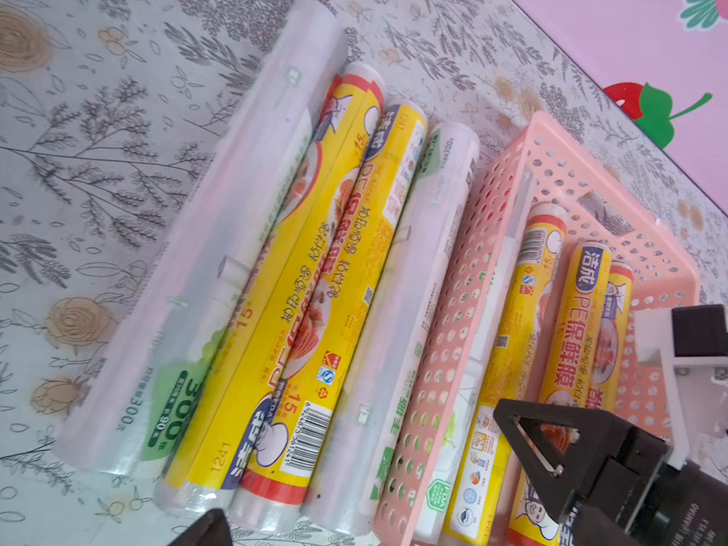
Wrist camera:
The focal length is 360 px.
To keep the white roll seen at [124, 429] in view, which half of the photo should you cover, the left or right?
Right.
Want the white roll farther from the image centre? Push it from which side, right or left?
Right.
